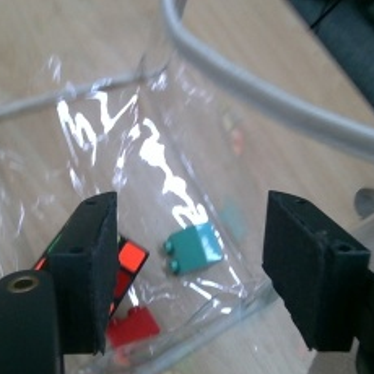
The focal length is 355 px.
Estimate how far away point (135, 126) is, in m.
0.33
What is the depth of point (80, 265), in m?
0.07
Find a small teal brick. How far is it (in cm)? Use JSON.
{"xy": [194, 247], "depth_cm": 27.0}
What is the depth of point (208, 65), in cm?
11.5
